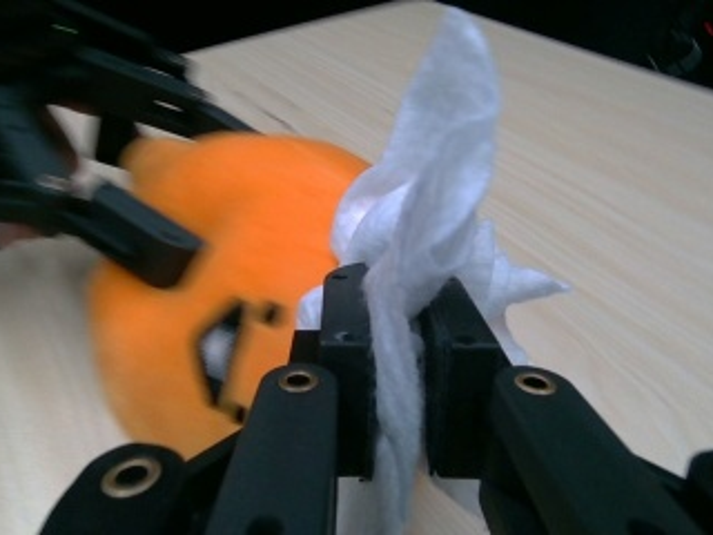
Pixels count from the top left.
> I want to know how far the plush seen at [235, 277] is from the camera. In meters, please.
0.117 m
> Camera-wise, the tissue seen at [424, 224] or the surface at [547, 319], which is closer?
the tissue seen at [424, 224]
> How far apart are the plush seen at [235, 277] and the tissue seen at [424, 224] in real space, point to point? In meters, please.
0.055 m
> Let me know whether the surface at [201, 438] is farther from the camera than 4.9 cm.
yep
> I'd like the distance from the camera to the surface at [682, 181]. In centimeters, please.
33.6 cm
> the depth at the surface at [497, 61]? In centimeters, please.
48.8 cm
